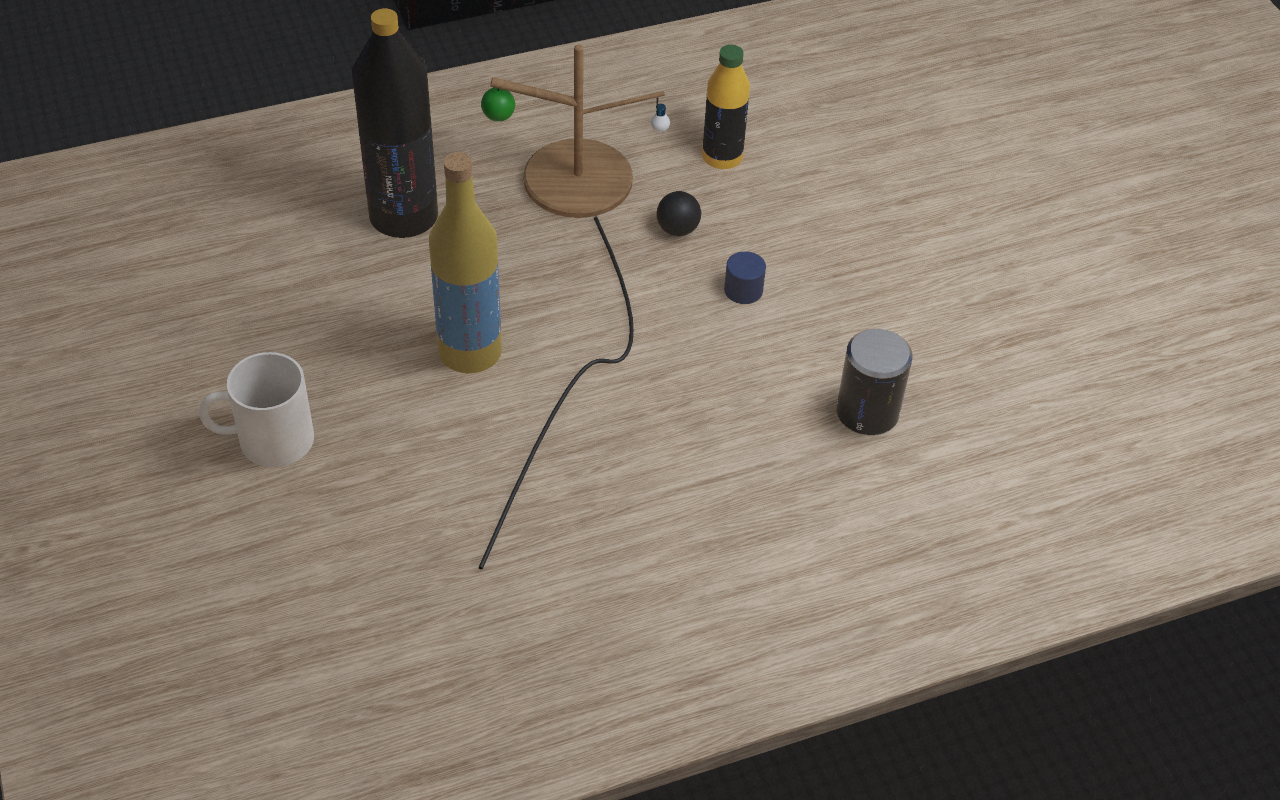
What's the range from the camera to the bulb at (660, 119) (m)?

2.22m.

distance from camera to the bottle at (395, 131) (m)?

2.09m.

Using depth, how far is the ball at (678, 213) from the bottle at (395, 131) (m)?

0.36m.

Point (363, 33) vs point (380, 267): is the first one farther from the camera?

Yes.

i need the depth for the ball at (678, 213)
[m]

2.20m.

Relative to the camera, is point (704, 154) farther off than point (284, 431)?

Yes.

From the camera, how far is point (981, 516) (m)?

1.98m.

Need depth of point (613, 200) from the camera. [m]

2.26m.

